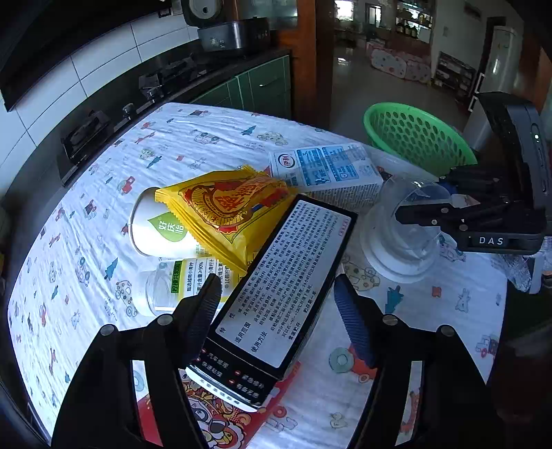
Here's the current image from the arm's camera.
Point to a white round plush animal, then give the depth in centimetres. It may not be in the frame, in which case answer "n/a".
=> n/a
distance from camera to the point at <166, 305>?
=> 12.4cm.
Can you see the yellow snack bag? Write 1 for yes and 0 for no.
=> 1
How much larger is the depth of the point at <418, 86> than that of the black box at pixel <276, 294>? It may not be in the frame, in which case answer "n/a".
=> 227.3cm.
